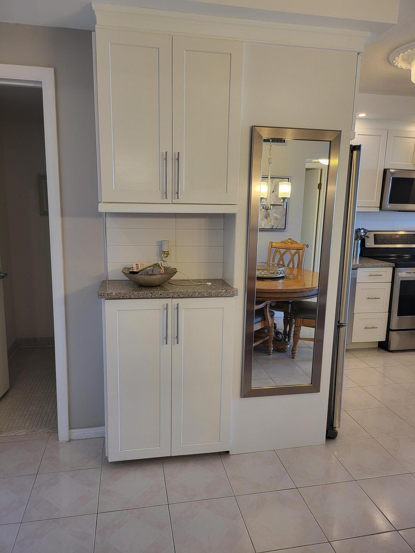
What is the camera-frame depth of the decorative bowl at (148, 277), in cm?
210.9
